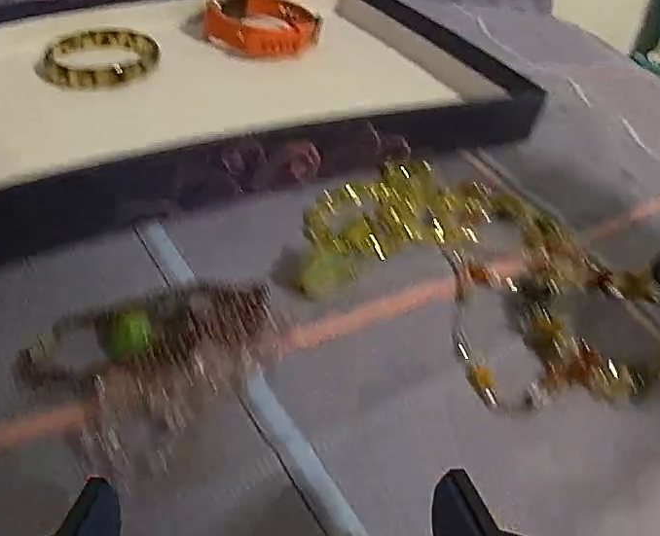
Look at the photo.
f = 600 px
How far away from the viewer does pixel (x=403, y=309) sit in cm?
20.4 cm
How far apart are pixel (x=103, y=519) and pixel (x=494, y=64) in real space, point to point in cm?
31.0 cm
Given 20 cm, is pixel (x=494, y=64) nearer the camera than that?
no
